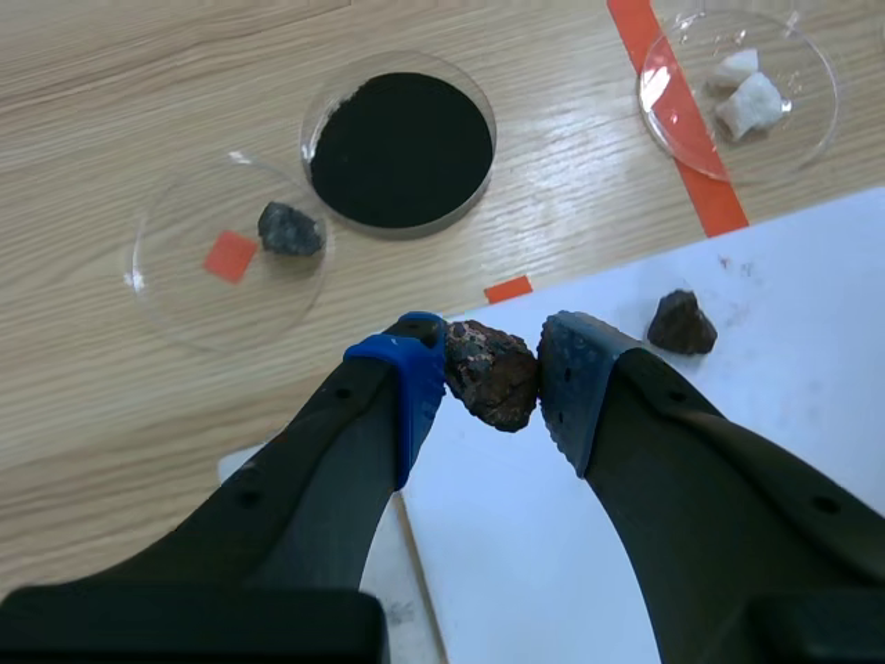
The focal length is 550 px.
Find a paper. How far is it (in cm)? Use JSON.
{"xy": [816, 374], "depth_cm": 22.6}
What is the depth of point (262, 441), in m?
0.231
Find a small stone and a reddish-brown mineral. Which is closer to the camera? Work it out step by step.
Small stone: pixel (288, 230), depth ≈ 23.1 cm
Reddish-brown mineral: pixel (491, 375), depth ≈ 14.3 cm
Comparison: 14.3 < 23.1
Answer: reddish-brown mineral
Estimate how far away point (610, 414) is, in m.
0.117
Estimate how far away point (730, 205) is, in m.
0.244
